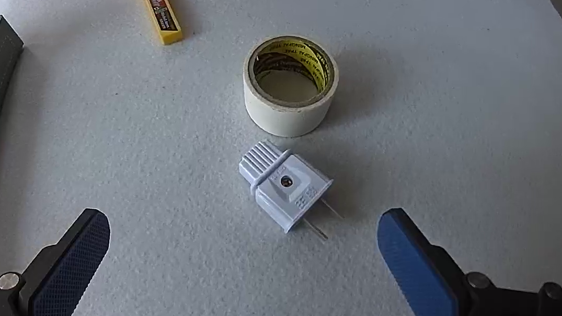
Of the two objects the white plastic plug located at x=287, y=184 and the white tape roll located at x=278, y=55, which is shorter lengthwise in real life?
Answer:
the white plastic plug
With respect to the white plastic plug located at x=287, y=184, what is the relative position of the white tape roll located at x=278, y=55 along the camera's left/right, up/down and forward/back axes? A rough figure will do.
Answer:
1 mm left, 66 mm up, 29 mm forward
